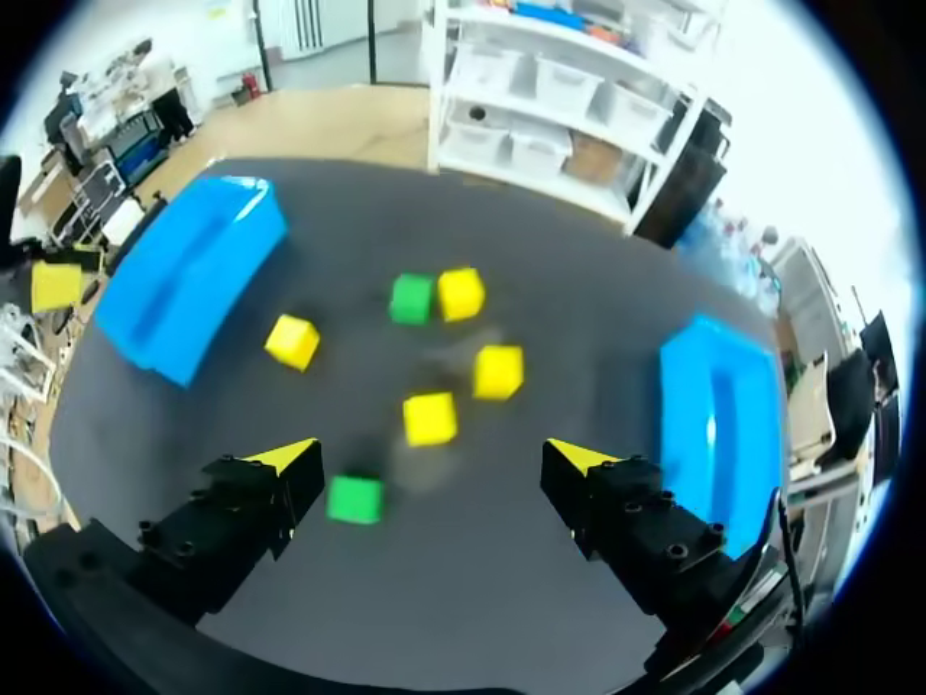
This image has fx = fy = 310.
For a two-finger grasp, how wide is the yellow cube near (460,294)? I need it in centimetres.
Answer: Approx. 3.9 cm.
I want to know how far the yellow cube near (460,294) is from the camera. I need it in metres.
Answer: Approx. 0.250 m.
